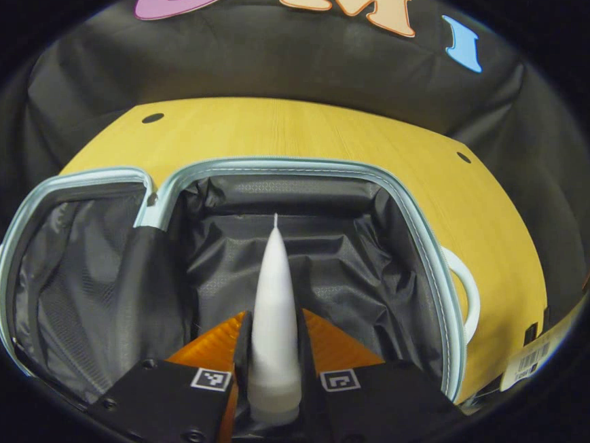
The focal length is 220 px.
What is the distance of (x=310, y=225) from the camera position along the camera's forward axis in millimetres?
224

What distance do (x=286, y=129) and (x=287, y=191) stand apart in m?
0.244

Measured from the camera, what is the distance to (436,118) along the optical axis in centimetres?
50.7

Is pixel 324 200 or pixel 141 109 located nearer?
pixel 324 200

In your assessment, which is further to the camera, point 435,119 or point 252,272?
point 435,119

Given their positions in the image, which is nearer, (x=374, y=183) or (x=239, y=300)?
(x=239, y=300)

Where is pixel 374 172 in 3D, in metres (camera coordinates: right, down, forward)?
(0.080, -0.056, 0.204)

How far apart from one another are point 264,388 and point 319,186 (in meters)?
0.186

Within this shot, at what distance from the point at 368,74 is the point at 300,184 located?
47.9cm

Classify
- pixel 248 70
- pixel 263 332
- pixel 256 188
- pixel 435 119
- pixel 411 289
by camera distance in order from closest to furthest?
pixel 263 332 < pixel 411 289 < pixel 256 188 < pixel 248 70 < pixel 435 119

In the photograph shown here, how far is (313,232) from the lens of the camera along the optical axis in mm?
221

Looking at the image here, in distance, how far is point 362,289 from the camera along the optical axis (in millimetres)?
192

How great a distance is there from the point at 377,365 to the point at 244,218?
0.185 meters

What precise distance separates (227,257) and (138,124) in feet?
1.438

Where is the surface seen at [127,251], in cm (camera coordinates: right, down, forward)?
(-11.4, 2.3, 11.5)

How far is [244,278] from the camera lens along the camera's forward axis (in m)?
0.178

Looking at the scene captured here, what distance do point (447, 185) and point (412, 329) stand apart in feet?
1.162

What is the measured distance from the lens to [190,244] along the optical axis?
17.6cm

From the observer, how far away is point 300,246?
0.211 m

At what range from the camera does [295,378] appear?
75 mm

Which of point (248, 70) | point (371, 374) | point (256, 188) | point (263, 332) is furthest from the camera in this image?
point (248, 70)

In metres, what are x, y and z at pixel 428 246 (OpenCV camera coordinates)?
(0.113, 0.023, 0.156)

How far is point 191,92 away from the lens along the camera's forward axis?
0.424 meters
